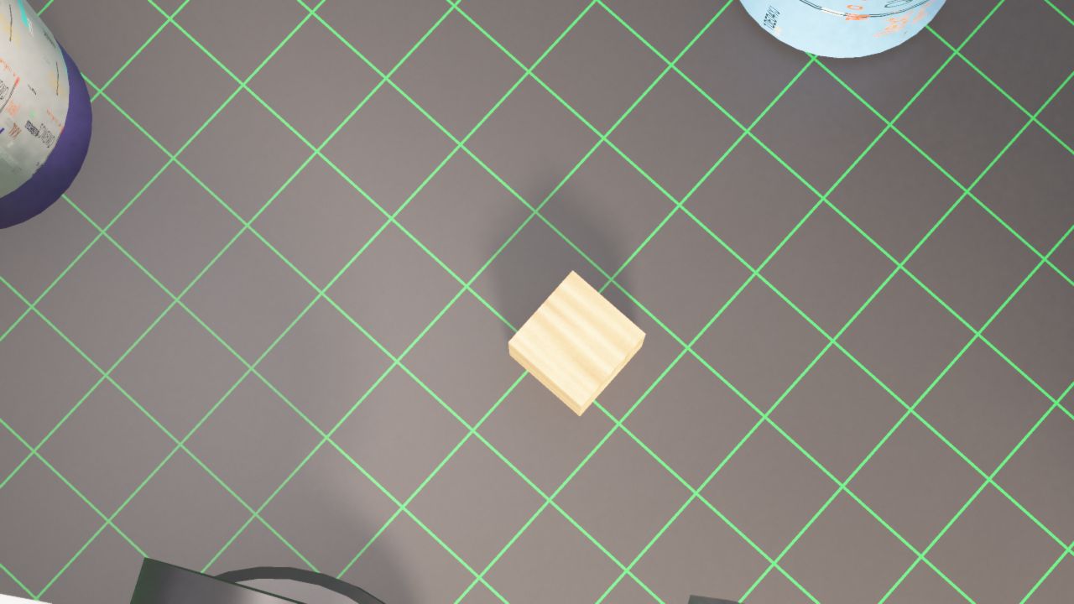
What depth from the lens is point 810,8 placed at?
0.745 m

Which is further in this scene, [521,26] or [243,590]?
[521,26]

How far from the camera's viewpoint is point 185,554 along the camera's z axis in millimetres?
773

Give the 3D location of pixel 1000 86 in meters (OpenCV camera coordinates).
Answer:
(0.161, -0.075, 0.797)

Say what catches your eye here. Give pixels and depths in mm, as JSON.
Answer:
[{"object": "cube", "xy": [576, 343], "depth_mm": 752}]

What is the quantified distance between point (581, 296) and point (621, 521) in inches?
3.13

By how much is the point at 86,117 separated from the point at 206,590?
0.713 feet

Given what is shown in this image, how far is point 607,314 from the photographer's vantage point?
753 mm

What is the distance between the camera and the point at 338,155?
79.4 cm

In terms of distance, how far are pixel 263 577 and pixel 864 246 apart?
0.233 meters

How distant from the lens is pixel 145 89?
79.7 cm

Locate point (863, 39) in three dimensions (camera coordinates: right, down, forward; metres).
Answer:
(0.109, -0.088, 0.769)

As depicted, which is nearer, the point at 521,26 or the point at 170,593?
the point at 170,593

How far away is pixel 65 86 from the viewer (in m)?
0.750

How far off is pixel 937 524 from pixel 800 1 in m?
0.182

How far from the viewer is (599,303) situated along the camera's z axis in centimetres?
75.4

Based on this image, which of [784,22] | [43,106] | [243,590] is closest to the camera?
[243,590]

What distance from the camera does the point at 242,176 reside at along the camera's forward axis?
0.793 meters
